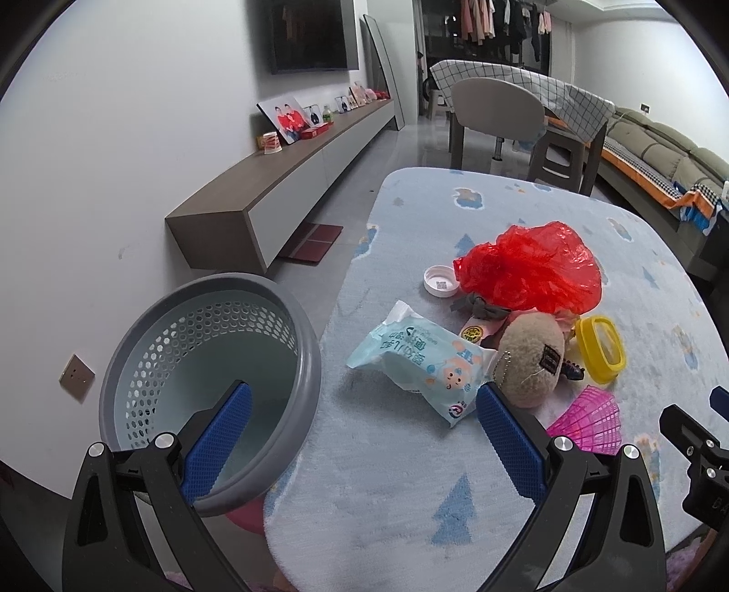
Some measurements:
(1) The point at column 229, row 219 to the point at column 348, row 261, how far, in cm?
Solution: 51 centimetres
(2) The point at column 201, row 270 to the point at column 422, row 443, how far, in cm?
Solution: 91 centimetres
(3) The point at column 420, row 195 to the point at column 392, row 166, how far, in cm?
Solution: 154 centimetres
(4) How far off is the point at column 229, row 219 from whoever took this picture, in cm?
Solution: 61 centimetres
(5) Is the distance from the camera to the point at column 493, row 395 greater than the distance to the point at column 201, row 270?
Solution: no
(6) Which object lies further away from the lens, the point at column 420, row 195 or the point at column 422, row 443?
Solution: the point at column 420, row 195
